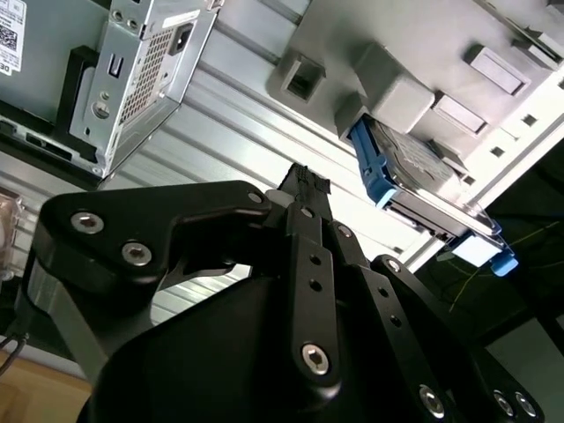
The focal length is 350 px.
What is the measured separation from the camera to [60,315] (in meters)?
0.073

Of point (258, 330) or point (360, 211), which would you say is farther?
point (360, 211)

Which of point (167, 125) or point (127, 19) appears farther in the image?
point (167, 125)

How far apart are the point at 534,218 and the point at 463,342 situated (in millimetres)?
1210

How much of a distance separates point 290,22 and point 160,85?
0.127 metres

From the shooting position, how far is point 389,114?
20.3 cm

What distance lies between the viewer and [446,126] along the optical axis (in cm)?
34.1

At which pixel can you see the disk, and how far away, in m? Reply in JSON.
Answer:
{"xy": [422, 181], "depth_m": 0.240}

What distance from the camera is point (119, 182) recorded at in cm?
41.3

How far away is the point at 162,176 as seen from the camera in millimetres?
404

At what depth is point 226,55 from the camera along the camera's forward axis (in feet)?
1.070

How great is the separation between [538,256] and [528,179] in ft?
1.344

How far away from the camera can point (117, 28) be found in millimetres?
161

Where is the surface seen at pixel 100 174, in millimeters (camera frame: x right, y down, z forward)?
(-110, -21, 213)

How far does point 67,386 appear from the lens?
3.114 ft

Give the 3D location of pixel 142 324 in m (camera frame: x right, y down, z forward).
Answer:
(-0.029, 0.024, 0.072)

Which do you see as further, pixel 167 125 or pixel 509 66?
pixel 167 125

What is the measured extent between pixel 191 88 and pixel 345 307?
0.310m
